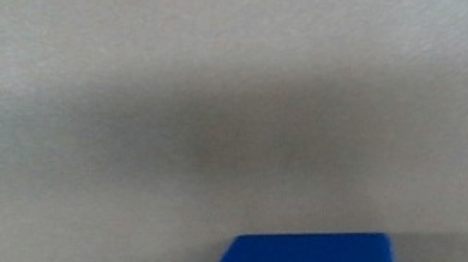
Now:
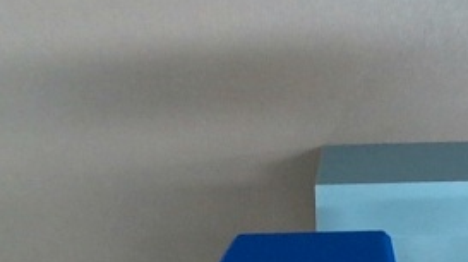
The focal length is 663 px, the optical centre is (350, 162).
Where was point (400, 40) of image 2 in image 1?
out of view
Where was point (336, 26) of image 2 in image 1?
out of view
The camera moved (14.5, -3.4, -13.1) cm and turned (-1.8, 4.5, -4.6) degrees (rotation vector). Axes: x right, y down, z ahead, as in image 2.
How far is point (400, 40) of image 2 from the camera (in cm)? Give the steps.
Match in image 1: out of view, so can't triangulate
Estimated depth ≈ 30.0 cm
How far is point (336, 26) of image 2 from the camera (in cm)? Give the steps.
Match in image 1: out of view, so can't triangulate
Estimated depth ≈ 29.8 cm
